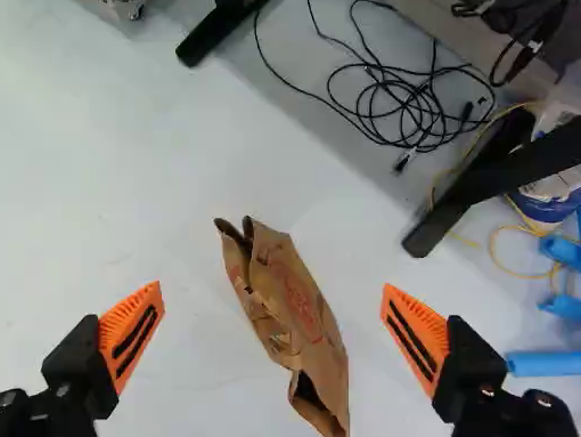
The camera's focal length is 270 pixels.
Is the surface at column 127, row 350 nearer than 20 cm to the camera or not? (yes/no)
Yes.

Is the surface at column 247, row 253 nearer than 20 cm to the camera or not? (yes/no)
No.

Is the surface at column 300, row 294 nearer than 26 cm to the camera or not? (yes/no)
No.

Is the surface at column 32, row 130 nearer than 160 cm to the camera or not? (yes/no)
Yes.

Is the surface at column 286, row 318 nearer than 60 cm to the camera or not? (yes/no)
Yes.

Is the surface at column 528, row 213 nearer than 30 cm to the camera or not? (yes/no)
No.

